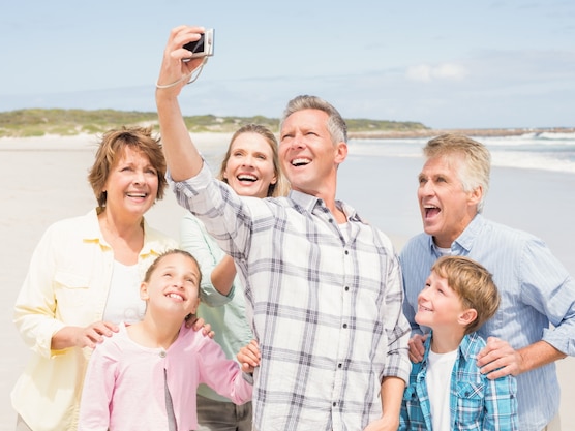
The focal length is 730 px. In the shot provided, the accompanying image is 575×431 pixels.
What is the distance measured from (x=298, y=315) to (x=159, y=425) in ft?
2.85

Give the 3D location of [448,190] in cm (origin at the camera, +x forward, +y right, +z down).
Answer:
(319, 70, -11)

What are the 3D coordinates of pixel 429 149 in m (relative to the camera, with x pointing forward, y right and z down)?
(3.30, 0.64, -0.30)

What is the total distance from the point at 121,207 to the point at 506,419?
194 centimetres

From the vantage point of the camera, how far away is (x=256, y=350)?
9.04ft

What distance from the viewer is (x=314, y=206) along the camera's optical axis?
283 centimetres

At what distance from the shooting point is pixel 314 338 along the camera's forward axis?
266cm

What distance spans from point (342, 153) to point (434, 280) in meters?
0.69

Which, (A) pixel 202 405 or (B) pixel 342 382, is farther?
(A) pixel 202 405

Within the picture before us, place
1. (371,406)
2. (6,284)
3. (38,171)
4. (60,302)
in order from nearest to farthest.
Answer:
(371,406), (60,302), (6,284), (38,171)

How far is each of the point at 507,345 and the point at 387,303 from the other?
1.82 ft

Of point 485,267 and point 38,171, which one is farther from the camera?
point 38,171

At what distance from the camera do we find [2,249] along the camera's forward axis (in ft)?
35.1

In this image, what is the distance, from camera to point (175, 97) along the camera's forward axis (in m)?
2.38

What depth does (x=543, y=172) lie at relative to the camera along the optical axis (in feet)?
72.7

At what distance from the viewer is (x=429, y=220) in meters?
3.26

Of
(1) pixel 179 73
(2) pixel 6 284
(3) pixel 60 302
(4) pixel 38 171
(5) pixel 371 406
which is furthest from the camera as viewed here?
(4) pixel 38 171

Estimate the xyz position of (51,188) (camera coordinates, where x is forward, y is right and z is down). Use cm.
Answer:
(1731, -556, -63)

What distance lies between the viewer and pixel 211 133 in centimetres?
5084

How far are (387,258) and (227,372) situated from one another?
3.01 ft

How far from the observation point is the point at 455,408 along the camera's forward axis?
9.90 ft

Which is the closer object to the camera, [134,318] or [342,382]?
[342,382]

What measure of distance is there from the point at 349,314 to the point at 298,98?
35.5 inches
